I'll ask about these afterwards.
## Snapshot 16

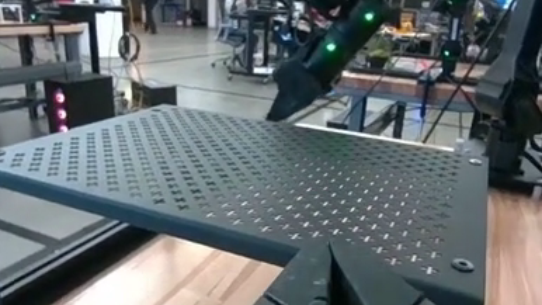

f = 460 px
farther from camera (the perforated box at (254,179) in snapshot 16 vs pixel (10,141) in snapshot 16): pixel (10,141) in snapshot 16
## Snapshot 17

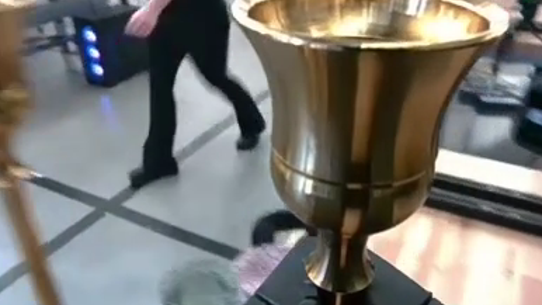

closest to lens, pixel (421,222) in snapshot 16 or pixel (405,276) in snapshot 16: pixel (405,276) in snapshot 16
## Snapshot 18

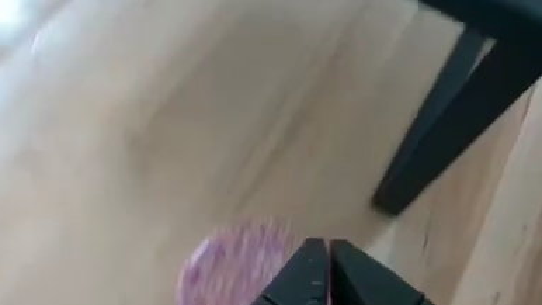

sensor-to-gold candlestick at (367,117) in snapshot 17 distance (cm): 6
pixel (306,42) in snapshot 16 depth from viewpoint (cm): 59
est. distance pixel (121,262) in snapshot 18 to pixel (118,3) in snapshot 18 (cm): 16
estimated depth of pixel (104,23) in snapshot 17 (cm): 309
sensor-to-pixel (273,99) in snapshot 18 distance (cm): 26
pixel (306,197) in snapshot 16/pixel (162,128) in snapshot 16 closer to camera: pixel (306,197) in snapshot 16
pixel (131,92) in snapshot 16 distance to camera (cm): 421
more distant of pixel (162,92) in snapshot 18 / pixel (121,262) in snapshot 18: pixel (162,92) in snapshot 18
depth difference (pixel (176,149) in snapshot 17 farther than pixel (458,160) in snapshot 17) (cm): 180
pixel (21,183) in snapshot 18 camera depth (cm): 22
